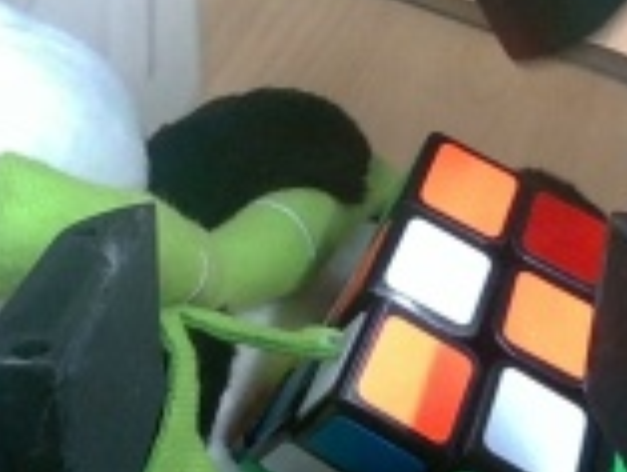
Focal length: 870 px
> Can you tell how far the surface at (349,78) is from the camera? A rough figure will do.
Approximately 8 in
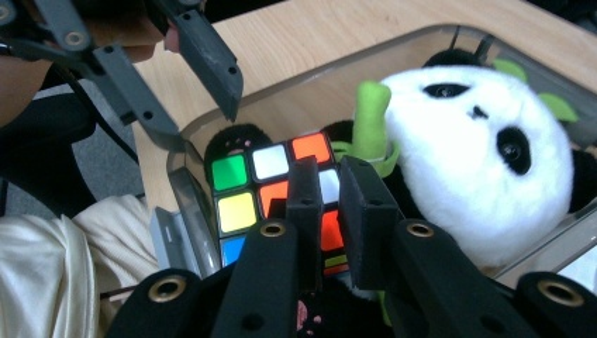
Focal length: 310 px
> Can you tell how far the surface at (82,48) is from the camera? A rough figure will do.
Approximately 4 in
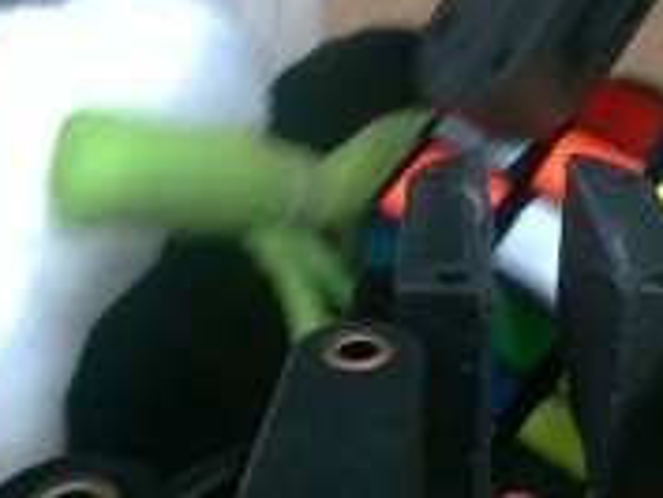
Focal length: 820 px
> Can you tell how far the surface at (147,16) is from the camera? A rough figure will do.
Approximately 7 in
